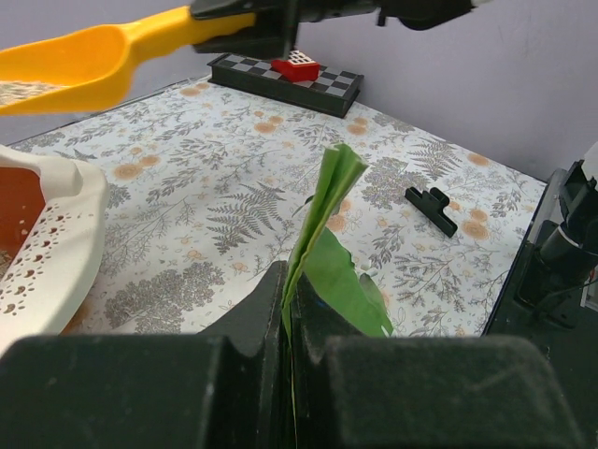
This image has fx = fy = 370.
depth of the surface at 515,116 (metres):
0.692
nearer to lens (the surface at 200,156 / the surface at 505,326):
surface at 505,326
estimated depth of the surface at 270,138 (metres):
0.667
the surface at 74,267 camera range (metres):
0.282
measured distance the surface at 127,179 to the surface at 74,267 (metres):
0.290
true distance the surface at 270,138 to the surface at 505,326 (metres):
0.468
lens-to-surface at 127,179 distance (metres):
0.543
